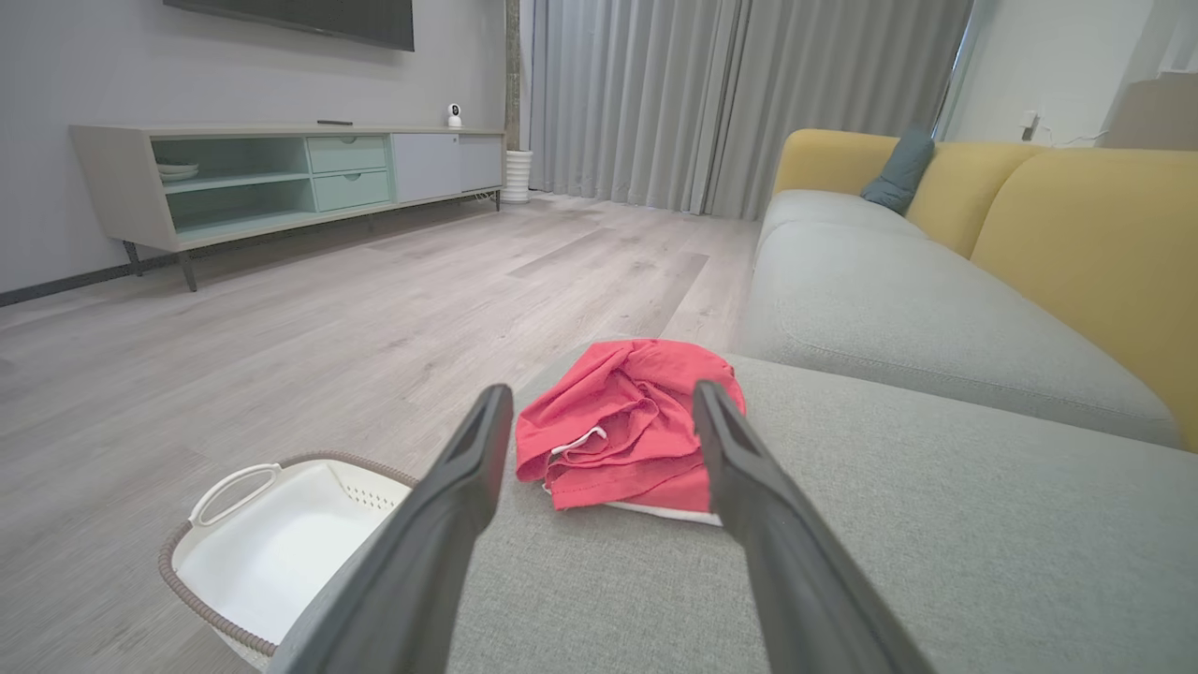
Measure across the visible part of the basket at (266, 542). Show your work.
Real size ~ 24.8 cm
Opposite edges: (204, 619), (339, 452)
Size in pixels = sqrt((339 - 204)**2 + (619 - 452)**2) = 215 px
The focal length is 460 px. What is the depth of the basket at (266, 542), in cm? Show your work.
Distance from the camera = focal length * real size / size in pixels = 460 * 24.8 / 215 = 53.1 cm
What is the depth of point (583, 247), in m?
2.431
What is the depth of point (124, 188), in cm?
137.1
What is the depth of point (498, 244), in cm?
232.0
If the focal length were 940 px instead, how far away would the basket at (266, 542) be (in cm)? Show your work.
Distance from the camera = focal length * real size / size in pixels = 940 * 24.8 / 215 = 108.4 cm
